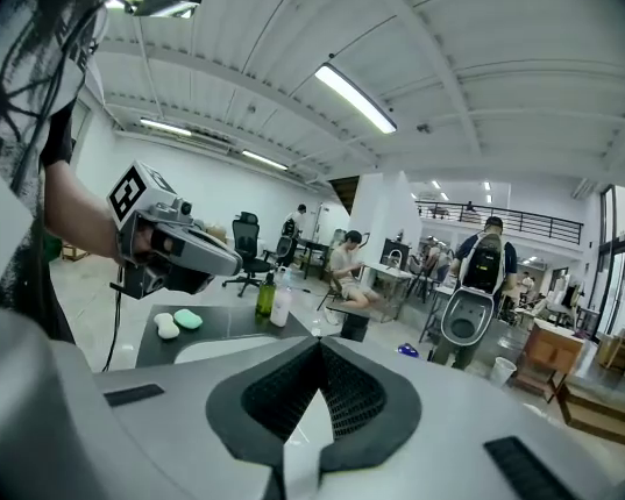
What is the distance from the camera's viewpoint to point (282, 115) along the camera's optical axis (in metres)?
2.586

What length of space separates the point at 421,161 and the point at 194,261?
342.2 centimetres

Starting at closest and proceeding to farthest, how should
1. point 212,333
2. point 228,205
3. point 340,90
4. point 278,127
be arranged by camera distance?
point 212,333
point 340,90
point 278,127
point 228,205

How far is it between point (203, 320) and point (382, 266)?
9.384 ft

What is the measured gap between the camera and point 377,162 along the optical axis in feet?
10.612

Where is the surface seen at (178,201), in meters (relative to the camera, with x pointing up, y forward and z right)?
(0.070, 0.218, -0.194)

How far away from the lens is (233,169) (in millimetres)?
4603

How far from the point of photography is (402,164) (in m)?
2.819

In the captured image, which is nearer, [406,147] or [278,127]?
[406,147]

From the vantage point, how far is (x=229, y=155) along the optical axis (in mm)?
4308

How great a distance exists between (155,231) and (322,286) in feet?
11.808

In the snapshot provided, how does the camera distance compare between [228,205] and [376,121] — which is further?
[228,205]

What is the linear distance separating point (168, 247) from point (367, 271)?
307.8cm

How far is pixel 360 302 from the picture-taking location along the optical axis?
2.004m

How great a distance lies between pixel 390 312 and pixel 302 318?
1448 millimetres

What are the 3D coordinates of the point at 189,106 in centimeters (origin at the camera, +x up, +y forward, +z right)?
(273.2, 241.6, -238.4)

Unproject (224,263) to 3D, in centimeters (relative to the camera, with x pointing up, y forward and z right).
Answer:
(-1.5, 18.4, -9.8)

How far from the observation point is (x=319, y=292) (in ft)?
10.709

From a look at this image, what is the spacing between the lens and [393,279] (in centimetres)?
244.8

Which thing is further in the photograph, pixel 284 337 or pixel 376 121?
pixel 376 121

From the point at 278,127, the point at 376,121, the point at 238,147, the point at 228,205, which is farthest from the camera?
the point at 228,205

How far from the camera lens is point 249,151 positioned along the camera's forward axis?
12.269ft

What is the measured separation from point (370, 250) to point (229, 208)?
4.004 m
